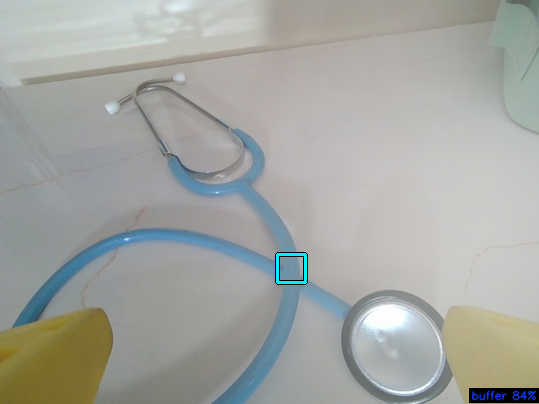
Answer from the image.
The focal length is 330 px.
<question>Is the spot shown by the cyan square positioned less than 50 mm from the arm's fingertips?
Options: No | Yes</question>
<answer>No</answer>
